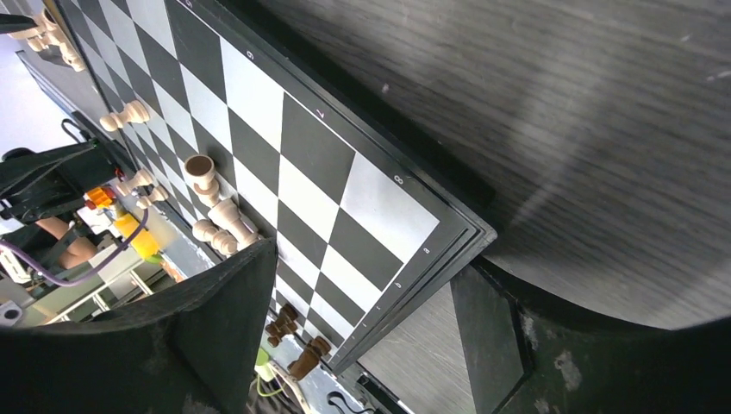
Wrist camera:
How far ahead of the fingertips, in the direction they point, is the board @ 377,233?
0.3 in

